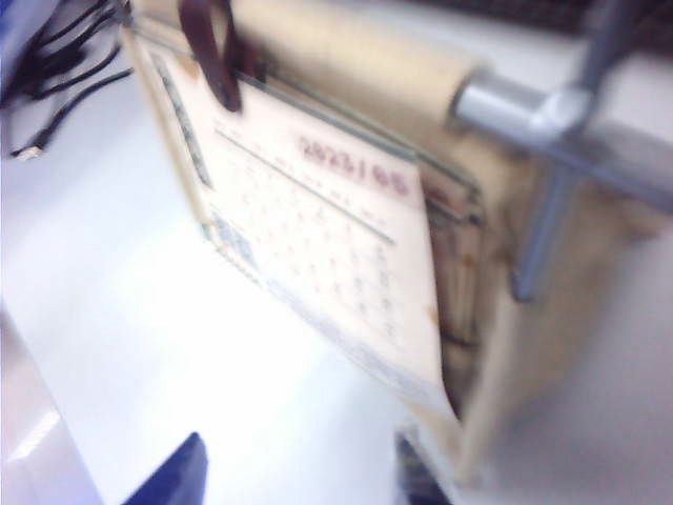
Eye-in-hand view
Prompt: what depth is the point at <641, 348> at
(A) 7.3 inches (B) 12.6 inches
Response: A

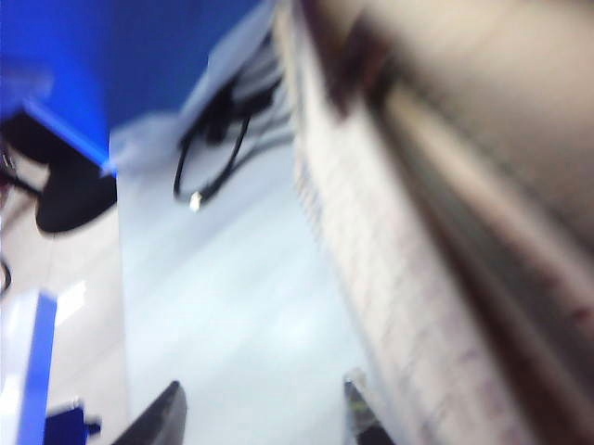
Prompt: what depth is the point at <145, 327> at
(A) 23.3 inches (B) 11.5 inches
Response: B

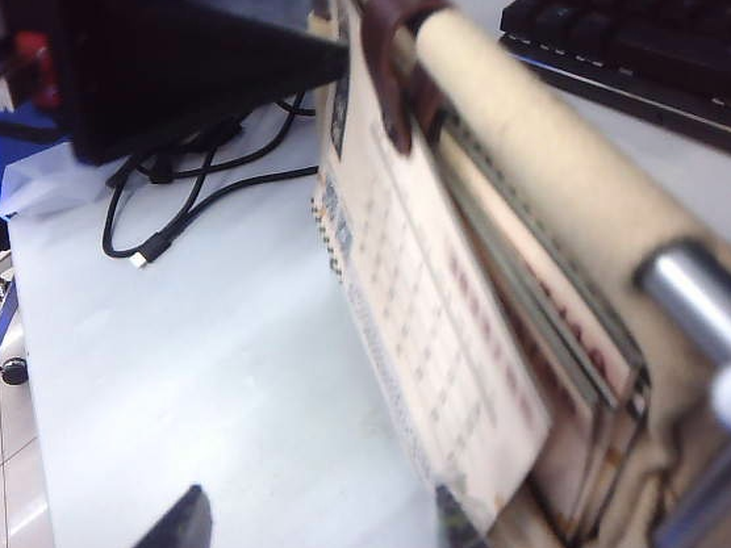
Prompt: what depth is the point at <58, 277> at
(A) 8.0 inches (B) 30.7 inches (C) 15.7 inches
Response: C

